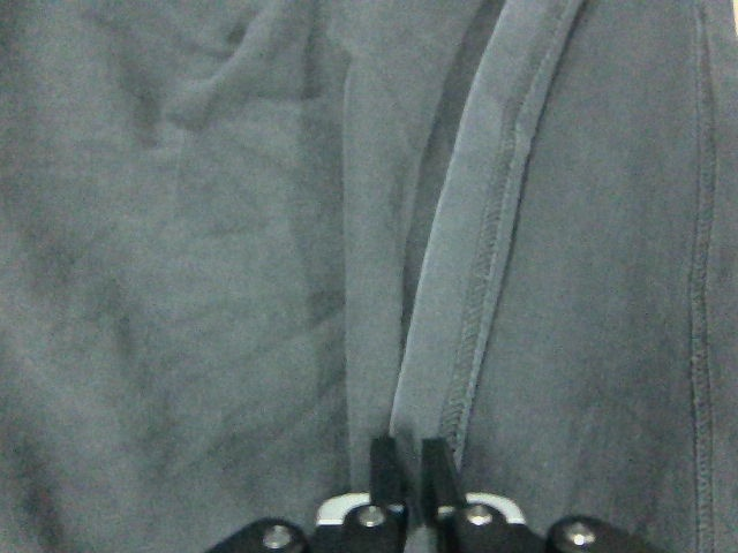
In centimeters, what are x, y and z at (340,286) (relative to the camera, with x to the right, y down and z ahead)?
(-1.0, 0.4, 17.6)

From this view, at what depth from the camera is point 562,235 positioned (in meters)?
0.190

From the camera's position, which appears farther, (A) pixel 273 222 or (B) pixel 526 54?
(B) pixel 526 54

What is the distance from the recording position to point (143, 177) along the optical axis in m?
0.171

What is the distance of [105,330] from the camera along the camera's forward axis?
0.157 m

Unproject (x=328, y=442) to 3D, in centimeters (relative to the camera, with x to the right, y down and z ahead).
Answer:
(-1.3, 5.2, 16.4)

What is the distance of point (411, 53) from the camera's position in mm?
194

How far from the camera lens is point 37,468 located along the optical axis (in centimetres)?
14.5

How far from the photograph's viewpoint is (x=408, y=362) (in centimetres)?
16.7

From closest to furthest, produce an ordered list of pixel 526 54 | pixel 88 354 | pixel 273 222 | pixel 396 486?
pixel 396 486 → pixel 88 354 → pixel 273 222 → pixel 526 54

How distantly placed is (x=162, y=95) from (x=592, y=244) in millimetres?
157

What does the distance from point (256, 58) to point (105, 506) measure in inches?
5.88

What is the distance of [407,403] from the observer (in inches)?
6.43

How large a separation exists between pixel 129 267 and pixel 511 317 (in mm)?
125

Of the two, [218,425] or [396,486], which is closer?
[396,486]

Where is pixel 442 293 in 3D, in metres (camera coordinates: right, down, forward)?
(0.024, 0.006, 0.175)

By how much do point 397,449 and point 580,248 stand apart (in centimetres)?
9.5

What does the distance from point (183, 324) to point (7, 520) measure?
67 mm

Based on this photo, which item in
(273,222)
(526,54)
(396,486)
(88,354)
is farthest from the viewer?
(526,54)

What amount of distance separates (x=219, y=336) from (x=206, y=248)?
0.029 metres

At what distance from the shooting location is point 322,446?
0.536ft

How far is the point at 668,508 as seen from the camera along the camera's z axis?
0.169 meters
